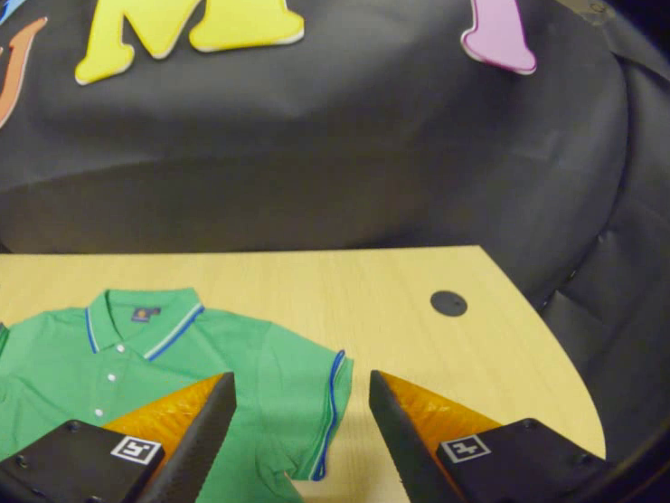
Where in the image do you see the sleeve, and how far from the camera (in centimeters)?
[312, 403], 24.5 centimeters

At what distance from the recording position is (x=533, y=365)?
0.273 meters

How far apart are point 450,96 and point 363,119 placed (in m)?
0.139

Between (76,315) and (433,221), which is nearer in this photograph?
(76,315)

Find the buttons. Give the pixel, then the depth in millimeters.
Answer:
[99, 412], 177 millimeters

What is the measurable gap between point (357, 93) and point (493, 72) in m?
0.227

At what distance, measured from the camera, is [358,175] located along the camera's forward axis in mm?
403

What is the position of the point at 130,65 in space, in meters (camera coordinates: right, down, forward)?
(-0.269, -0.298, 0.241)

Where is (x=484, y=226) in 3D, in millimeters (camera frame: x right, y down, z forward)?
(277, -51, 484)

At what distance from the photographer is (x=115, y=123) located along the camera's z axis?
28.6 centimetres

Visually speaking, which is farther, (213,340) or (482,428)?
(213,340)

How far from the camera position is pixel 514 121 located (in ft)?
1.171

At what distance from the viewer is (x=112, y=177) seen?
0.334m

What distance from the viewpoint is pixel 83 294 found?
32.7 centimetres

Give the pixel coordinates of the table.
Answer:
(407, 317)

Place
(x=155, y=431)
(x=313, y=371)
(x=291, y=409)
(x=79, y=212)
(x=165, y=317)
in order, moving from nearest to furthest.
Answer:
(x=155, y=431), (x=291, y=409), (x=313, y=371), (x=165, y=317), (x=79, y=212)

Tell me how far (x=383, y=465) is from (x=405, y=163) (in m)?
0.417

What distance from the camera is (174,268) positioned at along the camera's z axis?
415 mm

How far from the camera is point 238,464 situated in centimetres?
16.9

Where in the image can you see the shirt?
(154, 372)

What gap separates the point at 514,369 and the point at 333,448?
23.2 centimetres
